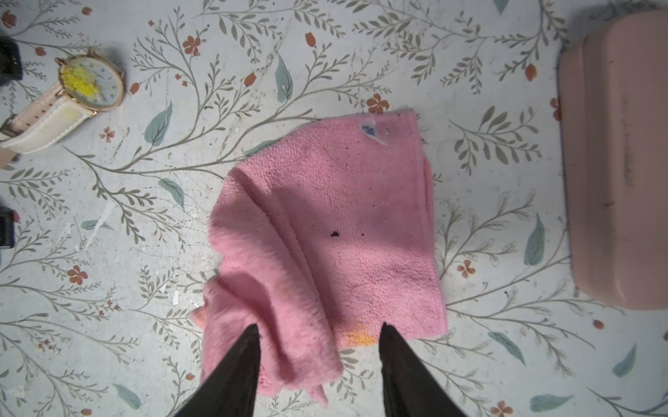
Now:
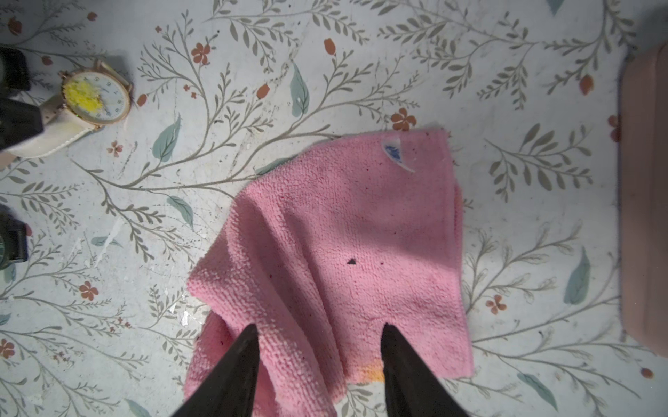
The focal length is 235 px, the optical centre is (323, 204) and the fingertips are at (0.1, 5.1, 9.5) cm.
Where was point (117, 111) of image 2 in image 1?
[112, 96]
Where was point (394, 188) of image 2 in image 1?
[371, 163]
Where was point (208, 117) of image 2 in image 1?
[198, 103]
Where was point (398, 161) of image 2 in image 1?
[374, 138]
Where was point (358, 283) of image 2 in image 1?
[342, 254]
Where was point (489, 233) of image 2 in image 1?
[457, 203]
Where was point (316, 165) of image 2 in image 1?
[300, 144]
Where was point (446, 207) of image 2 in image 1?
[417, 179]
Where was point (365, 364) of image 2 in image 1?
[350, 328]
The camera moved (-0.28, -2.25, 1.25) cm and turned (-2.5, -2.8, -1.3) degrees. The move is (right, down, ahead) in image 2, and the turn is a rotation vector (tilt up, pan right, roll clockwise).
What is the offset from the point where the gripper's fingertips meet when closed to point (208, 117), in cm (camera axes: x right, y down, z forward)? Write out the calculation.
Same point in image 1: (198, 103)
Lens distortion: small
With the camera's turn undone = (198, 103) rotated by (2.5, 2.8, 1.3) degrees = (212, 91)
Parallax in y = 91 - 117 = -26 px
Pixels from centre = 91 - 204 = -113 px
Depth = (focal length · move down - pixels from centre · move ahead) / parallax = (235 · (-2.25) - (-113) · 1.25) / (-26) = (-528.75 - (-141.25)) / (-26) = -387.5 / (-26) = 14.9 cm
Right of the camera ≈ -7.3 cm
Down from the camera ≈ -5.2 cm
Offset = (right, down, depth) - fingertips = (-7.3, -5.2, 14.9) - (0.1, 5.1, 9.5) = (-7.4, -10.3, 5.4) cm
Would closing now pinch that exact spot? no
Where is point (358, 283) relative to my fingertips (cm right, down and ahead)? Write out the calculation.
Same point in image 1: (342, 254)
Lens distortion: small
With the camera's turn undone = (342, 254) rotated by (2.5, 2.8, 1.3) degrees = (352, 244)
Parallax in y = 244 - 283 = -39 px
Pixels from centre = 244 - 204 = 40 px
Depth = (focal length · move down - pixels from centre · move ahead) / parallax = (235 · (-2.25) - 40 · 1.25) / (-39) = (-528.75 - 50) / (-39) = -578.75 / (-39) = 14.8 cm
Right of the camera ≈ 2.2 cm
Down from the camera ≈ 4.7 cm
Offset = (right, down, depth) - fingertips = (2.2, 4.7, 14.8) - (0.1, 5.1, 9.5) = (2.1, -0.4, 5.3) cm
Would closing now pinch that exact spot? no
